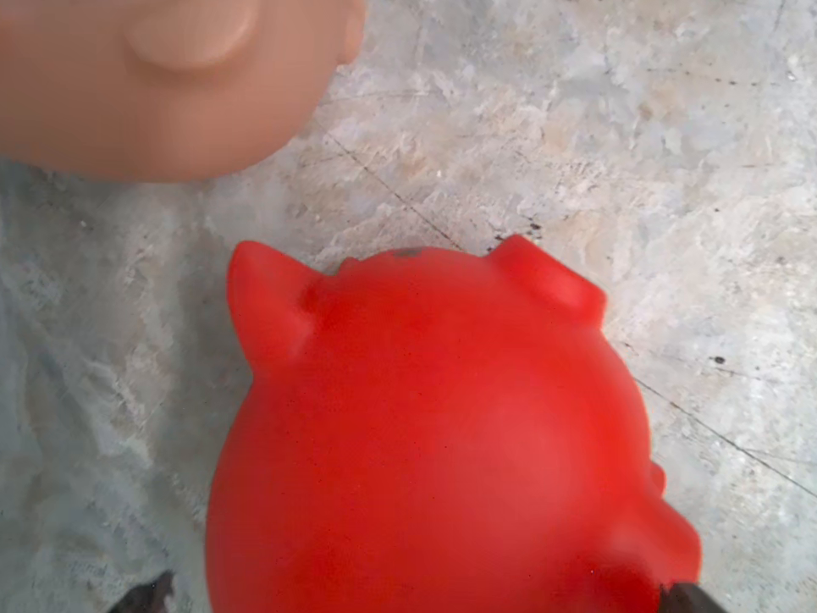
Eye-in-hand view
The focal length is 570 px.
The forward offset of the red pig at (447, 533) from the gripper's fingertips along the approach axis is 0.017m.
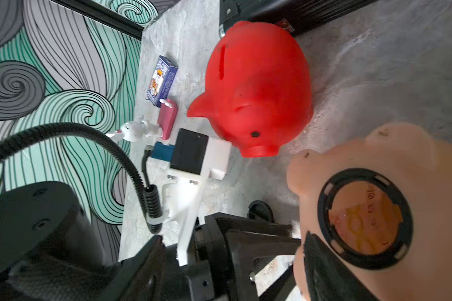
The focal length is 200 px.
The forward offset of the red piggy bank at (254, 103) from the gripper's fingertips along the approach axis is 0.081m.
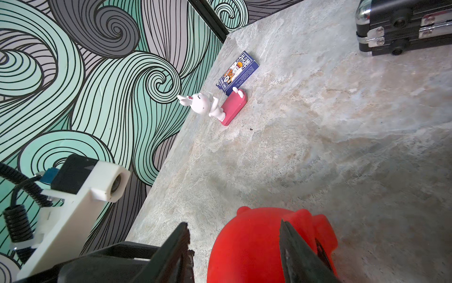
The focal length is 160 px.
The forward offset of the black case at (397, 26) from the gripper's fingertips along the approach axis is 0.120m.
